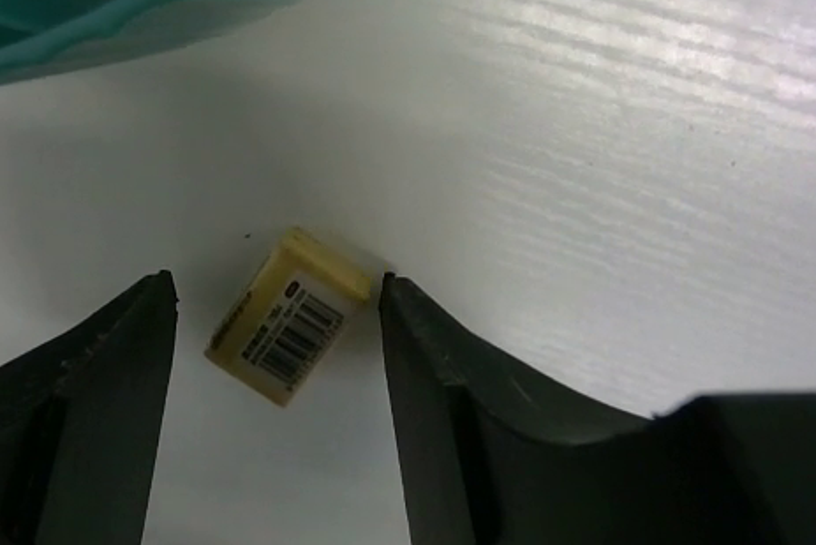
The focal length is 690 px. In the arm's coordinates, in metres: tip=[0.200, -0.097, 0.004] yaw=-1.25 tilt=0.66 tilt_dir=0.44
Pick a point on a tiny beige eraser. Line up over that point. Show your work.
Tiny beige eraser: pixel (289, 341)
Going straight down, the gripper lands at: (275, 293)
Gap right in the image ≈ 0.004 m
Gap up in the image ≈ -0.008 m
Image right, in the arm's axes = (cos(yaw), sin(yaw)) = (cos(-1.25), sin(-1.25)) = (0.315, -0.949)
Image up, in the arm's axes = (-sin(yaw), cos(yaw)) = (0.949, 0.315)
Move = gap right * image right + gap up * image up = 0.004 * (0.315, -0.949) + (-0.008) * (0.949, 0.315) = (-0.006, -0.006) m
Target = tip + move = (0.200, -0.097) + (-0.006, -0.006) = (0.194, -0.103) m
Length of the move = sqrt((-0.006)^2 + (-0.006)^2) = 0.008 m
Lined up before the move (within 0.02 m)? 0.008 < 0.02, so yes
